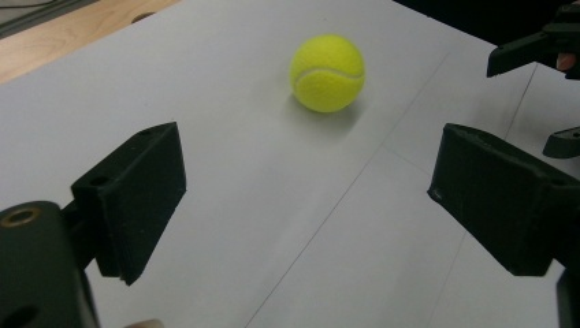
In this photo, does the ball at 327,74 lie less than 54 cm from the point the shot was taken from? Yes
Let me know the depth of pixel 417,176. 25.4 cm
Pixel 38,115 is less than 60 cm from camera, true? Yes
